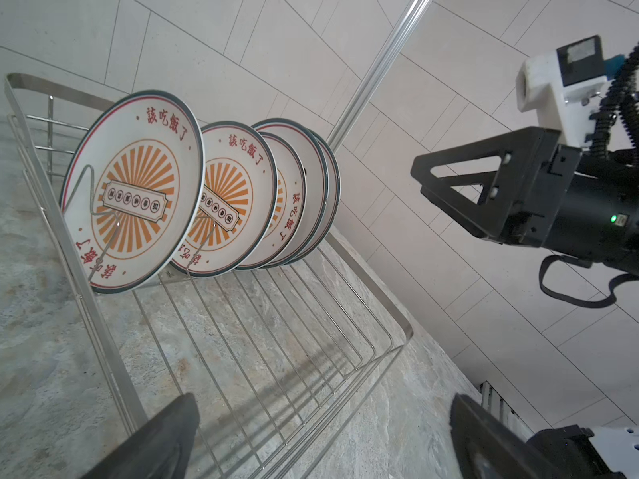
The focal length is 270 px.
Q: Does the point at (581,402) fall at a range of less than 30 cm from the camera?
(A) No
(B) Yes
A: (A)
Q: Distance of the point at (140,196) relative to the point at (177,26)?
(A) 34.8 cm
(B) 62.8 cm
A: (A)
Q: Compute the depth of the point at (233,372) in camera coordinates.
(A) 53.7 cm
(B) 28.8 cm
A: (B)
Q: Depth reading at the point at (140,196)?
(A) 12.2 cm
(B) 17.7 cm
(C) 25.6 cm
(D) 37.1 cm
A: (C)
